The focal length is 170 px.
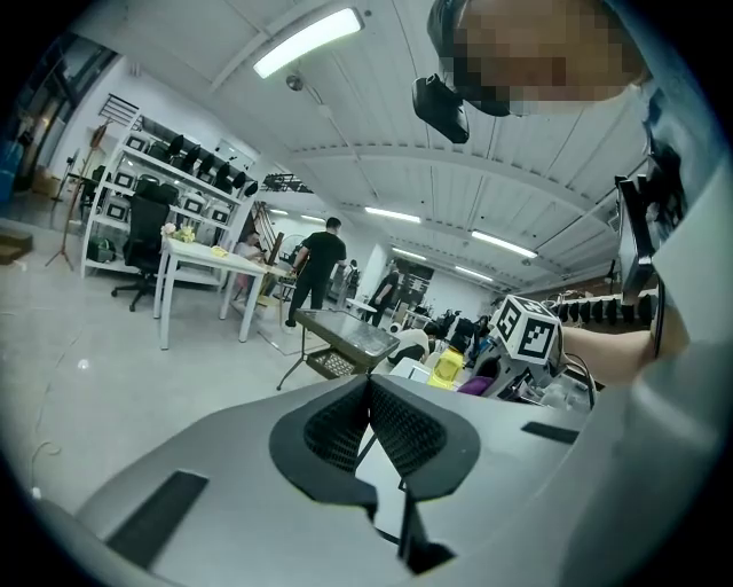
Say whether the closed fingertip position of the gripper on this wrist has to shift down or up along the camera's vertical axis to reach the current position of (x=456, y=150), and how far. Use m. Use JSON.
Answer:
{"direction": "up", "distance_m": 1.843}

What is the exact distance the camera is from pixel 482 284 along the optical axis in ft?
15.020

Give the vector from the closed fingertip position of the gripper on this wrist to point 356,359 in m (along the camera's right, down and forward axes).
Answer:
(-0.055, 0.308, 0.773)

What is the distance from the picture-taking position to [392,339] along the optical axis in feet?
4.306

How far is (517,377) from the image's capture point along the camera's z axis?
190 millimetres

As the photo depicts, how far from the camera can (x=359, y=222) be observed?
208.32 inches

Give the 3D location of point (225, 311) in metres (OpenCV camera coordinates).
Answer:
(-1.653, 0.232, 1.702)

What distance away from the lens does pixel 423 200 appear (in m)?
3.159

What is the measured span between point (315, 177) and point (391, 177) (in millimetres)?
1956

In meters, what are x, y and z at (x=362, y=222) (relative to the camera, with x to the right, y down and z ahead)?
(-0.099, -2.170, 5.241)

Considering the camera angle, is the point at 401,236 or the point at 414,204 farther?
the point at 401,236

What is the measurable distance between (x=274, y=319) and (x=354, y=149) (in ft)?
9.586

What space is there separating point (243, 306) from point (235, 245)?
1.096m

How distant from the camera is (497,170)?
149.4 centimetres

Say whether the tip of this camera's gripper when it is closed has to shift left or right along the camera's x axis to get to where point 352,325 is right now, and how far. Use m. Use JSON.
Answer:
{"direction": "left", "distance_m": 0.110}

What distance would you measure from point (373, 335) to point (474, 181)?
2605mm

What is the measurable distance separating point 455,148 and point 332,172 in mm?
2572

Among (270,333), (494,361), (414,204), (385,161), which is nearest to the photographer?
(494,361)

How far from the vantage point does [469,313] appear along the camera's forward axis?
4.639 m

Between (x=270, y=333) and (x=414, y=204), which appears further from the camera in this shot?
(x=414, y=204)

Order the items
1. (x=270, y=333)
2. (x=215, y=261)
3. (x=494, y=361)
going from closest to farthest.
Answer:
1. (x=494, y=361)
2. (x=215, y=261)
3. (x=270, y=333)

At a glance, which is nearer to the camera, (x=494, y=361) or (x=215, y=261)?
(x=494, y=361)

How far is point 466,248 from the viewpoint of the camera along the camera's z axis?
4.172m

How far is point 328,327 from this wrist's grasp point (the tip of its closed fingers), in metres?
0.954

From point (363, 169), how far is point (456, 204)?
73.09 inches

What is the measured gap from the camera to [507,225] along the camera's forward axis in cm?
257.5

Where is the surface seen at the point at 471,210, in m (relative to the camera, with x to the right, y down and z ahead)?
(1.966, -1.515, 2.755)
